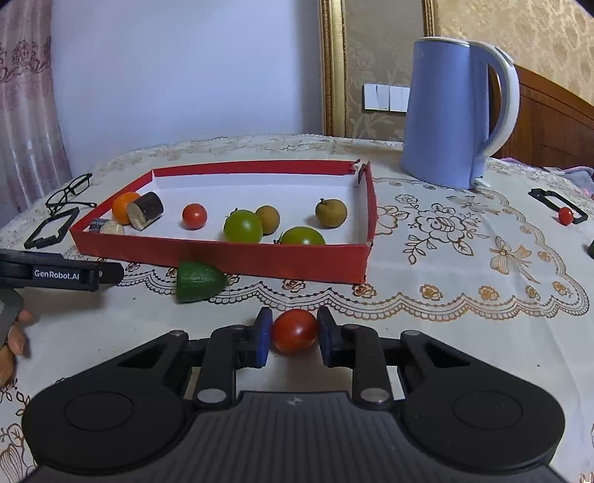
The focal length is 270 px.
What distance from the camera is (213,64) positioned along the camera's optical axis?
31.96 inches

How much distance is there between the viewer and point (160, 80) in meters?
0.834

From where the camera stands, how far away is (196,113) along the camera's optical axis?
90.7 centimetres

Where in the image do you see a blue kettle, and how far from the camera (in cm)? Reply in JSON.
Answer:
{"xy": [452, 115], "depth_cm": 30.9}

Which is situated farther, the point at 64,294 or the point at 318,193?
the point at 318,193

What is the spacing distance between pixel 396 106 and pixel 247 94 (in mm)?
515

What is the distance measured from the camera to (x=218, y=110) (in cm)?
90.2

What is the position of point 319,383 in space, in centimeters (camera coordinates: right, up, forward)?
(1.4, -7.2, 13.5)

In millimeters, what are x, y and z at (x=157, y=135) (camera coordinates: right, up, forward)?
(-537, 446, 948)

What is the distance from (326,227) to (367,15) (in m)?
0.832

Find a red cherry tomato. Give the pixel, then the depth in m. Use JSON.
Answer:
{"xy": [294, 330], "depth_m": 0.130}

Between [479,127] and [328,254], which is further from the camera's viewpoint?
[479,127]

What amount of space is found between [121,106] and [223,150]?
74.5 cm

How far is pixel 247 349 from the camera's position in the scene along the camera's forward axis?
9.3 centimetres

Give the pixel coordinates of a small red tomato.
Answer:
[565,216]

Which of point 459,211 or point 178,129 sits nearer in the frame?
point 459,211

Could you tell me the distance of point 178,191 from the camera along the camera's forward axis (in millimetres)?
373

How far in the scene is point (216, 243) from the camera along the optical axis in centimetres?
19.6

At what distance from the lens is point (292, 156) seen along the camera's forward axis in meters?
0.496

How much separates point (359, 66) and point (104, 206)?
0.817m

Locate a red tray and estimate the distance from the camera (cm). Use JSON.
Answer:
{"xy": [222, 256], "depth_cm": 20.3}
